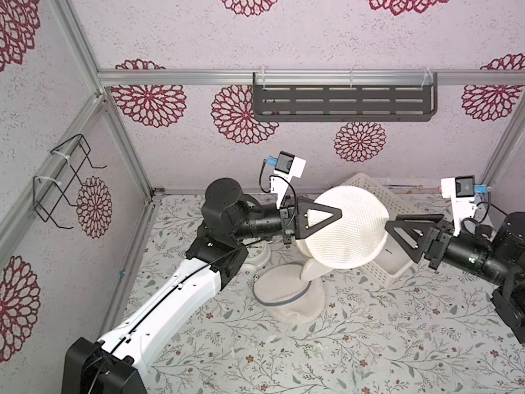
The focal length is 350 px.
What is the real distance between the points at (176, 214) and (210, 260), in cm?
68.6
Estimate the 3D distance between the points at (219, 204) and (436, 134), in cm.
85.6
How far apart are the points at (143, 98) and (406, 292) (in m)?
0.925
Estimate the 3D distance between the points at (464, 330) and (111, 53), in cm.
115.7
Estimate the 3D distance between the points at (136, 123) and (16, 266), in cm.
53.7
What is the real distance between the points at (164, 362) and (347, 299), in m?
0.493
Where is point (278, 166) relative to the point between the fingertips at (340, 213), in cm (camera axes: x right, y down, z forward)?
-10.5, -7.6, -3.6
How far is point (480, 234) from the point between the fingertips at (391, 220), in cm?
14.1
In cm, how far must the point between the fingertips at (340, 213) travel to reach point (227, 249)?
20.1
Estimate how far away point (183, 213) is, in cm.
118.4
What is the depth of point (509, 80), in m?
0.976
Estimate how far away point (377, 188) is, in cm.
115.8
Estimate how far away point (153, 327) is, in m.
0.458
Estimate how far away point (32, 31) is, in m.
0.741
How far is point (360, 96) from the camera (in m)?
0.954
